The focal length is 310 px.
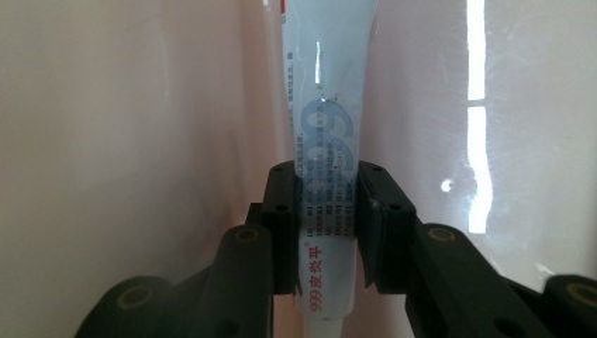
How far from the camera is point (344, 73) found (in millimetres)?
80

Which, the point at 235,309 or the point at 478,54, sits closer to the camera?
the point at 235,309

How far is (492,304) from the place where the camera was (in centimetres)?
5.1

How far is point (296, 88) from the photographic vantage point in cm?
8.3

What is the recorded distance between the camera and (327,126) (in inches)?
3.34

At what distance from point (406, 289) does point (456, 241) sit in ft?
0.06

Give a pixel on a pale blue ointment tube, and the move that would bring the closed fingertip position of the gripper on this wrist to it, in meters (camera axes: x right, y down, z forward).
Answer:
[327, 141], offset (-0.001, -0.014, -0.026)

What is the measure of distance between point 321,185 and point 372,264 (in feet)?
0.08

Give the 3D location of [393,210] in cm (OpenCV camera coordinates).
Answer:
(2.3, 1.0, 7.4)

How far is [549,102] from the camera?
0.11 meters

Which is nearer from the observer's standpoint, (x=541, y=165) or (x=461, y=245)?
(x=461, y=245)

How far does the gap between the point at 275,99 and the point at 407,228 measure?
86 millimetres

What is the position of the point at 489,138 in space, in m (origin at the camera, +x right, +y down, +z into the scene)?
(0.073, -0.011, 0.116)

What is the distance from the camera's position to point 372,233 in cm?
7.8

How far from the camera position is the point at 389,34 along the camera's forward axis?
11.7 centimetres

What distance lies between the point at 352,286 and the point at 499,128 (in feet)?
0.26

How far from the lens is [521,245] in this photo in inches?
4.78

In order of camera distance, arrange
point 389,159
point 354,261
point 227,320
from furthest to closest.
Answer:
point 389,159 > point 354,261 > point 227,320
